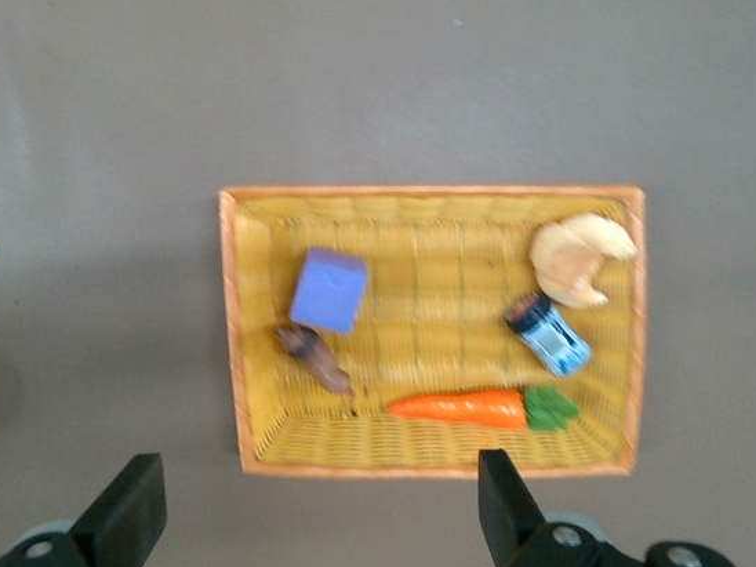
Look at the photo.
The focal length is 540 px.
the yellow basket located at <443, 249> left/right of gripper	Right.
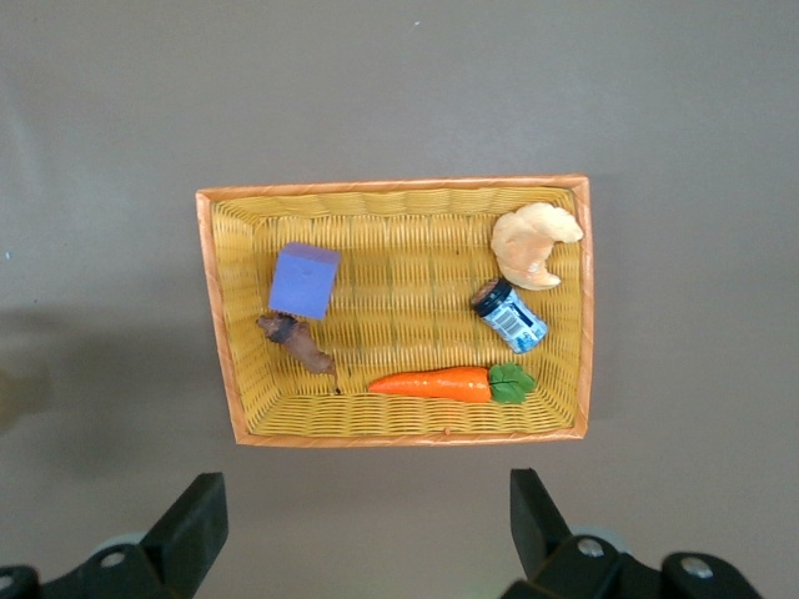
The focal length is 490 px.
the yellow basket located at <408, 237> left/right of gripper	Right.
